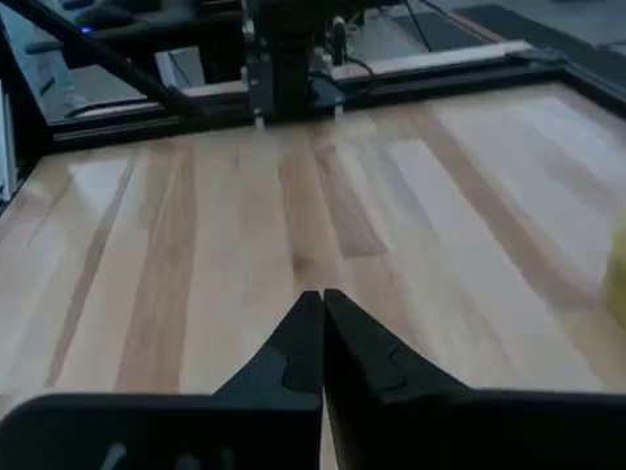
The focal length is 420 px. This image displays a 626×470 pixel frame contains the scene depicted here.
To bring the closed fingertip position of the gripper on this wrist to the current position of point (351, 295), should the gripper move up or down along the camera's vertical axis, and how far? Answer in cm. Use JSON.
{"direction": "down", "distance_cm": 2.8}

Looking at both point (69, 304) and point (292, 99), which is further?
point (292, 99)

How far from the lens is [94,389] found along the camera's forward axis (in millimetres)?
278

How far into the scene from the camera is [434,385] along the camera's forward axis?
6.2 centimetres

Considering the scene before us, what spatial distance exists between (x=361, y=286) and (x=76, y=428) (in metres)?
0.315

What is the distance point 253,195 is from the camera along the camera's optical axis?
0.453m

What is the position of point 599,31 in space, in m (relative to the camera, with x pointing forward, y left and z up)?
(2.995, -1.898, 1.353)

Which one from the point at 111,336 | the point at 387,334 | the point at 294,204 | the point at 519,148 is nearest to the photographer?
the point at 387,334

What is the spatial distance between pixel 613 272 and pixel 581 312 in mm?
34

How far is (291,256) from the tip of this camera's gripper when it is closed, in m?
0.266

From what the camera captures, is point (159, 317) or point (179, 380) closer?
point (179, 380)

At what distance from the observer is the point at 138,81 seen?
1.764 ft

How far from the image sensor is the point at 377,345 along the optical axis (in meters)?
0.076

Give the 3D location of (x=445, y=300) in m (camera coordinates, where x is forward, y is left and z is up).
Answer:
(0.326, -0.098, -0.049)

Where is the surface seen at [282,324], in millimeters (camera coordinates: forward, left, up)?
(84, 6, -18)

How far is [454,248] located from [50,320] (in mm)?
339

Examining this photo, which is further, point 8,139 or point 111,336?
point 8,139

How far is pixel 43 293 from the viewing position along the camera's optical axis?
352mm

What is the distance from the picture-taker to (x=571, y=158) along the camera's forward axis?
0.468 metres

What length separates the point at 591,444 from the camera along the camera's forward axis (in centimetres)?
3.7

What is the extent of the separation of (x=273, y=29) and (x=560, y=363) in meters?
0.452

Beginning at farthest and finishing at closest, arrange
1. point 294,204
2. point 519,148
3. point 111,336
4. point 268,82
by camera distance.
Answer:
1. point 268,82
2. point 519,148
3. point 294,204
4. point 111,336

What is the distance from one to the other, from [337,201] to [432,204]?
91 mm

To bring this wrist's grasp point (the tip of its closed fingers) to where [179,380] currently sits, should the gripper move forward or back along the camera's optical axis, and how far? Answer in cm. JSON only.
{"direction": "forward", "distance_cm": 17.2}

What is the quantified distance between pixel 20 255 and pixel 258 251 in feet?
0.781

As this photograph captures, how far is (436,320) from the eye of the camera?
1.024ft

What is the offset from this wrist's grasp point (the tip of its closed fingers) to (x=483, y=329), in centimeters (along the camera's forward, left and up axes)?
(19.5, -11.5, -4.6)
